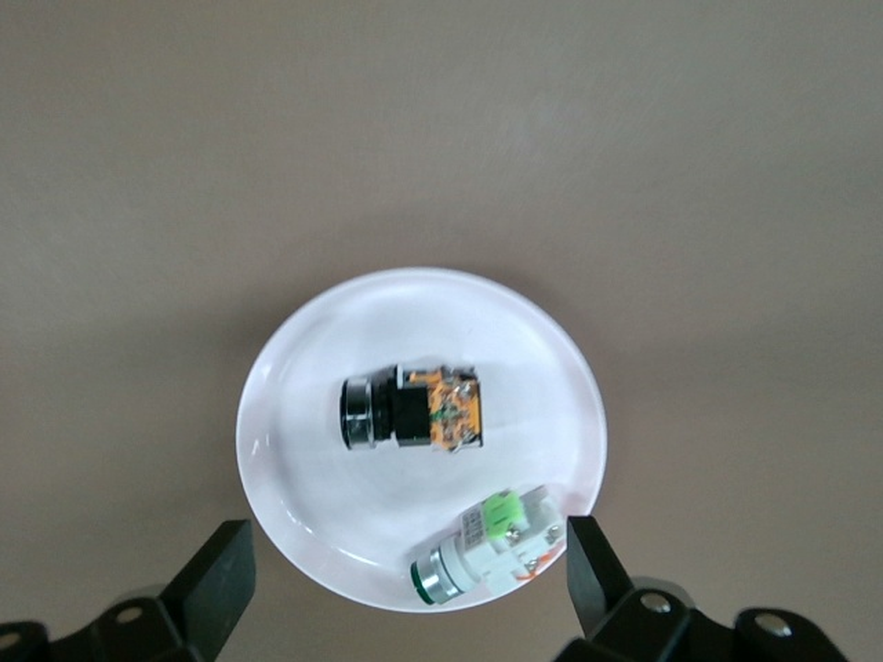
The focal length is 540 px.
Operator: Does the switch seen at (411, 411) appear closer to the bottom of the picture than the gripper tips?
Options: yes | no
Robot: no
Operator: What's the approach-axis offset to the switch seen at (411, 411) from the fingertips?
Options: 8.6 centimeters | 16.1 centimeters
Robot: 8.6 centimeters
